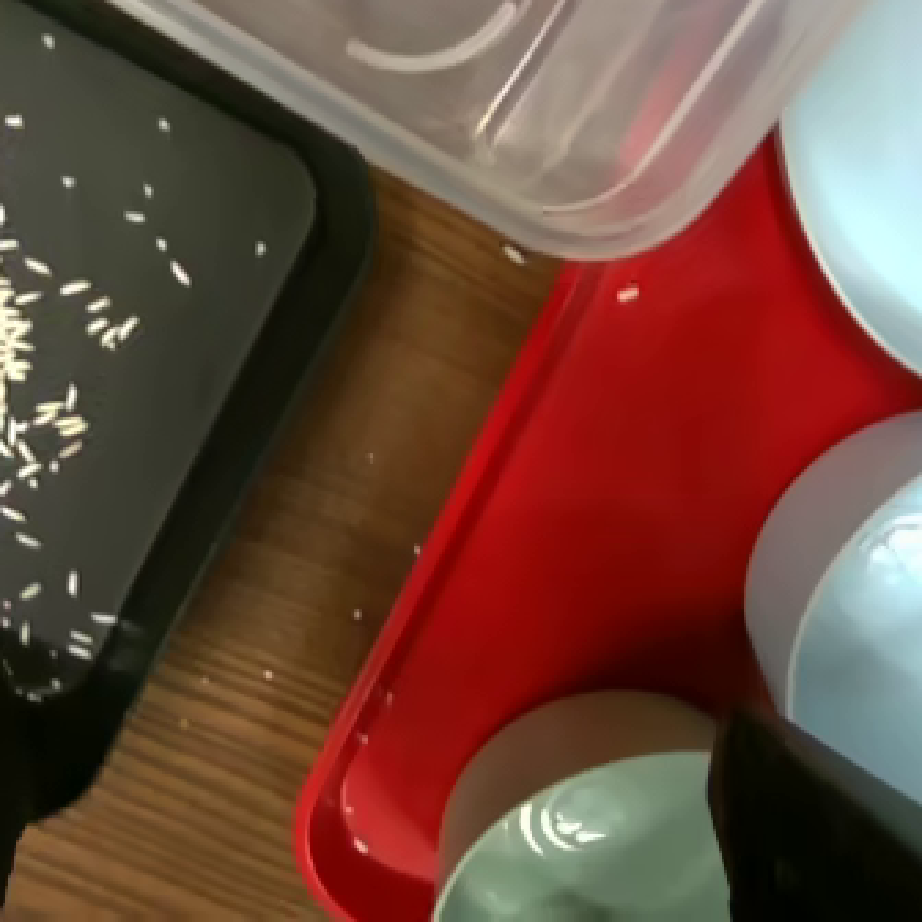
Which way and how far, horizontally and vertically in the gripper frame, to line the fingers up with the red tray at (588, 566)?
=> Right by 6 cm, then down by 7 cm.
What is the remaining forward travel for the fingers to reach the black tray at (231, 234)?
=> Roughly 14 cm.
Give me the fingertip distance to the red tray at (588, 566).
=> Roughly 17 cm.
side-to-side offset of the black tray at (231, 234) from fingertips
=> Left by 3 cm.
